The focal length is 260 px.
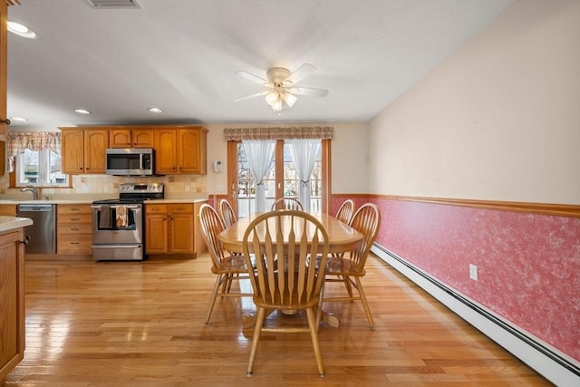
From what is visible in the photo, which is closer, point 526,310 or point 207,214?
point 526,310

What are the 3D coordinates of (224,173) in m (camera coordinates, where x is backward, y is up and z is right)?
(-4.41, 0.34, -1.12)

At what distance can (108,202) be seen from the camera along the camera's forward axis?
3.64 metres

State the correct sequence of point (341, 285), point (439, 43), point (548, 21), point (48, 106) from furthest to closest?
point (48, 106), point (341, 285), point (439, 43), point (548, 21)

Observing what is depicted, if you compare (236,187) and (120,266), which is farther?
(236,187)

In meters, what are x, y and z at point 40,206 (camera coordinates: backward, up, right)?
(-3.63, -0.18, -3.50)

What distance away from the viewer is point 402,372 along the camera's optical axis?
1.45 m

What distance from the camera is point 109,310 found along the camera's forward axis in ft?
7.21

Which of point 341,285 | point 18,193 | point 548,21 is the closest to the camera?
point 548,21

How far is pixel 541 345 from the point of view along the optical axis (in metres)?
1.41

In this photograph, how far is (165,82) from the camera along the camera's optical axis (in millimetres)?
2688

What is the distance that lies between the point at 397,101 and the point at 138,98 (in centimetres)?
319

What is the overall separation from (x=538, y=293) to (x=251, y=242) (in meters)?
1.62

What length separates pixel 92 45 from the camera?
80.3 inches

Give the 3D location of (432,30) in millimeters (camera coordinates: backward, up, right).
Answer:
(-1853, 1165, 1019)

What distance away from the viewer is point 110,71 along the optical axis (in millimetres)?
2453

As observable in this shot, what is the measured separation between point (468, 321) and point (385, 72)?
2.24 meters

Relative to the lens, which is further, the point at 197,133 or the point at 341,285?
the point at 197,133

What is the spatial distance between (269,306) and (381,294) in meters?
1.49

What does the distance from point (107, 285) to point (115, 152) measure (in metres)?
2.10

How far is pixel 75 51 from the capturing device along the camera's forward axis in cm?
212

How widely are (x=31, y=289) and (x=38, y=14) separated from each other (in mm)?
2571

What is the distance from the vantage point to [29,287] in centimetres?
270
